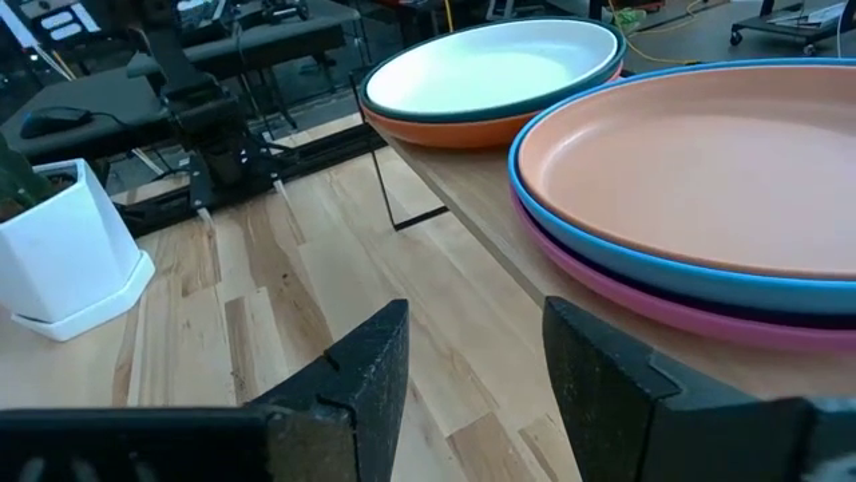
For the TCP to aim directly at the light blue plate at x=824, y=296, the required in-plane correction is 9.0 centimeters to the right and 0.4 centimeters up.
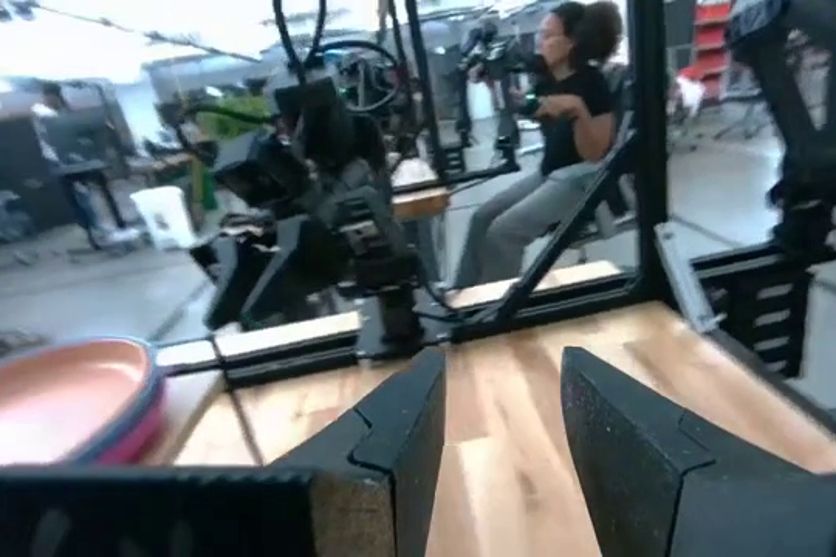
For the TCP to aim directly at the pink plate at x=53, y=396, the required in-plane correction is 30.8 centimeters to the left and 14.4 centimeters down.
